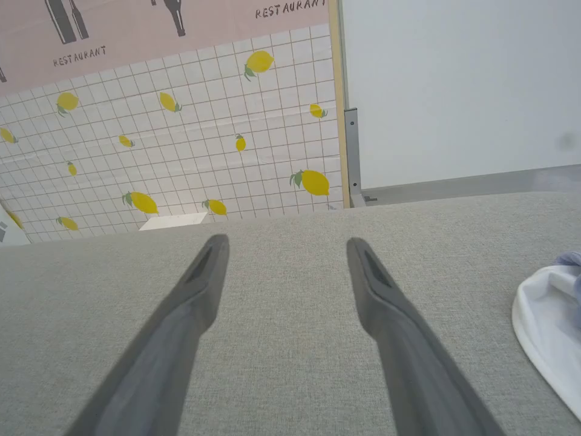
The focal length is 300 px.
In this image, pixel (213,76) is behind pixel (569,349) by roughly 603 mm.
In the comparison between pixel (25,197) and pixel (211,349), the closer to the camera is pixel (211,349).
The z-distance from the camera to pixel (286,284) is 297 mm.
